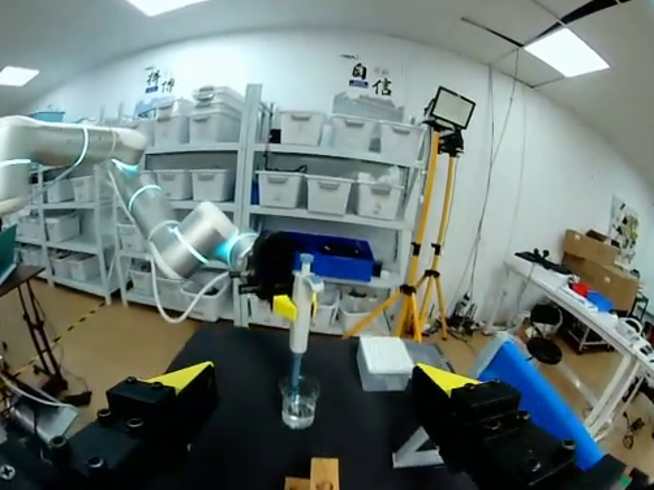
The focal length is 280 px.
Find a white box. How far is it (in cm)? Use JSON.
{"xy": [328, 193], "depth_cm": 163.2}
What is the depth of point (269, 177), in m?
1.632
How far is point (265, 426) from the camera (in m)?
0.431
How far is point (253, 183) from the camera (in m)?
1.786
